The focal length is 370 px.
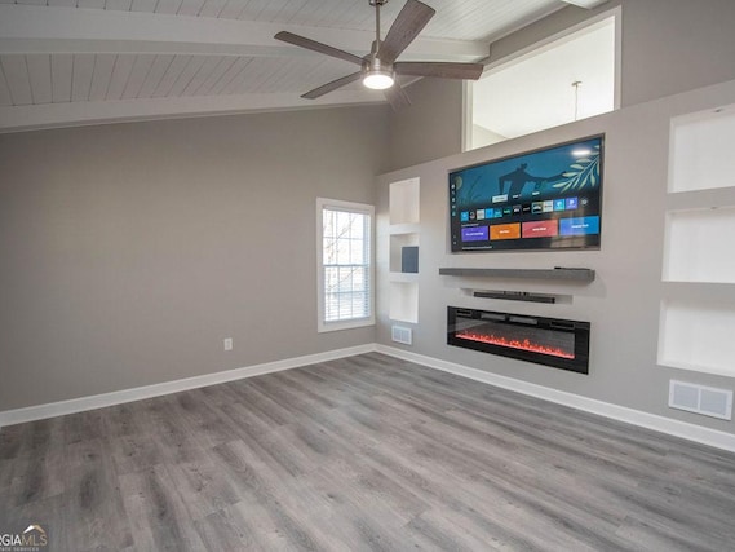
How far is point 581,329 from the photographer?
3315mm

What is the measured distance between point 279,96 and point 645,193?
142 inches

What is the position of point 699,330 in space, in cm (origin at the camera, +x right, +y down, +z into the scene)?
(257, 42, 280)

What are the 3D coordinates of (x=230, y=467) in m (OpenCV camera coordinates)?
(-0.91, 1.27, 2.52)

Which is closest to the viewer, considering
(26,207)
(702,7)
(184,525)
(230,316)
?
(184,525)

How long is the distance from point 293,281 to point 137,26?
2.93m

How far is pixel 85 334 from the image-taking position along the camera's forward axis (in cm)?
353

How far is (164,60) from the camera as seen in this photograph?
283 cm

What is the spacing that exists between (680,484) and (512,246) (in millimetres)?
2281

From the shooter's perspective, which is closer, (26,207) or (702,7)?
(702,7)

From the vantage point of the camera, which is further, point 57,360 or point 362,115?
point 362,115

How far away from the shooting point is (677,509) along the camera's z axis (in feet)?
6.49

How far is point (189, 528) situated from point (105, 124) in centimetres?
347

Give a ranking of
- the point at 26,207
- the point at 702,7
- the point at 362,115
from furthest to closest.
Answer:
the point at 362,115, the point at 26,207, the point at 702,7

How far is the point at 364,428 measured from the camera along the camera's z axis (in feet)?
9.97

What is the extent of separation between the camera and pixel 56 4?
83.3 inches

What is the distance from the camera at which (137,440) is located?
2.92 meters

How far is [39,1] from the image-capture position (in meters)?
2.07

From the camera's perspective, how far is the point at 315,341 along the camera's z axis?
4.99m

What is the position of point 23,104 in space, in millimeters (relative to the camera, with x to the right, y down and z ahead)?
(-2684, -1344, 3021)

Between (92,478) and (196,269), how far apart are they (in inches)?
84.4

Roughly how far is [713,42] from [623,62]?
581 mm

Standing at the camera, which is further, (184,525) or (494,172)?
(494,172)
